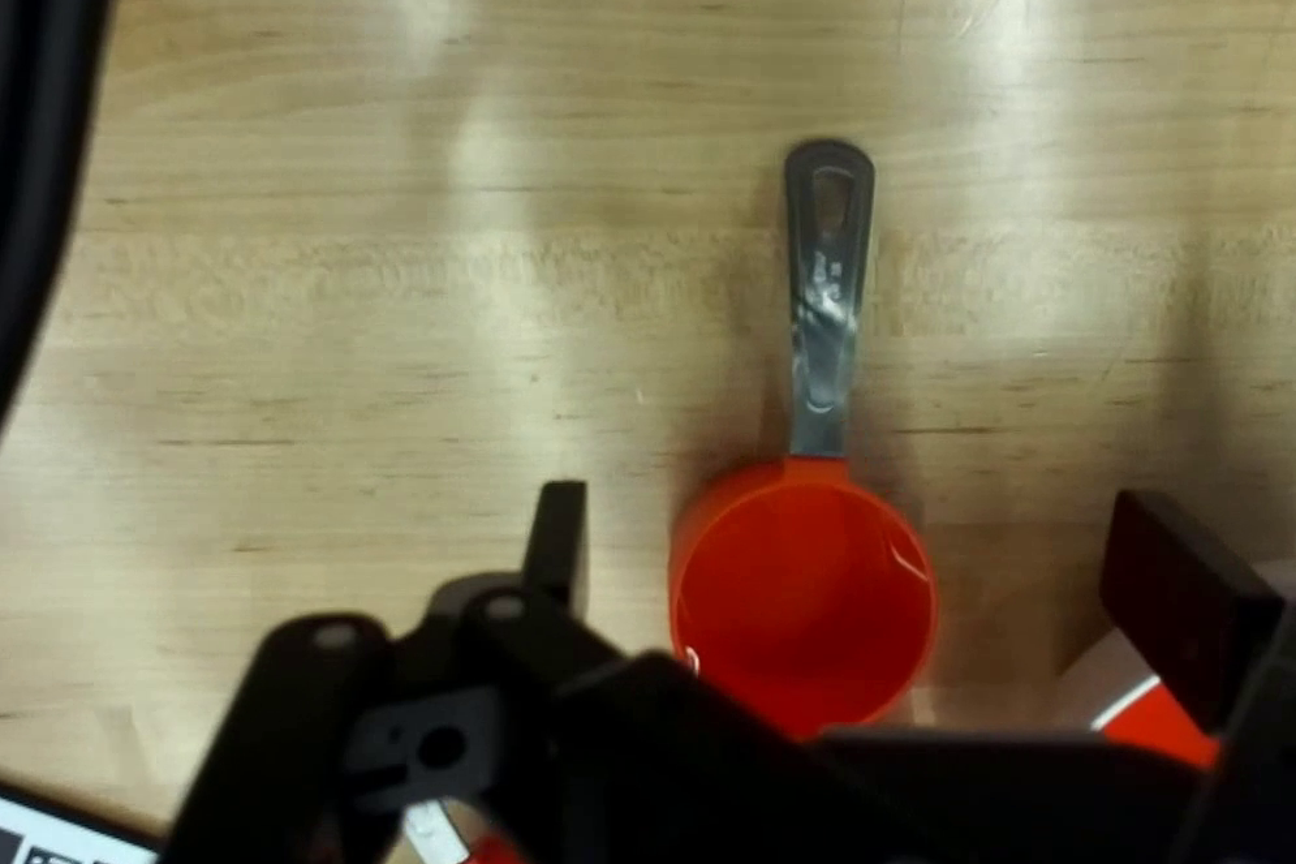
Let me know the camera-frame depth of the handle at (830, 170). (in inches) 8 in
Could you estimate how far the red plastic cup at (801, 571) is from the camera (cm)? 23 cm
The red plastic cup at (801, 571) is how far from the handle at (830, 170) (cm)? 9 cm
